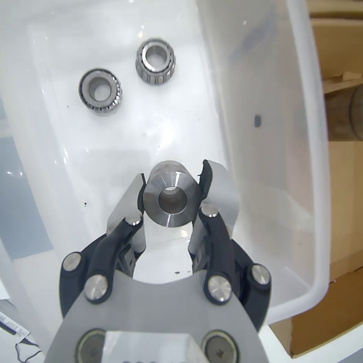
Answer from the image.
> How much distance separates the camera from point (127, 61)? Give it in centimeters.
14.9
> Of point (240, 52) and point (92, 113), which lies nearer to the camera?
point (240, 52)
> Distance, point (92, 113) to point (127, 61)? Give it in centimeters.
6.1
> Say how far point (266, 29) is from point (163, 22). Give it in centimeters.
10.7
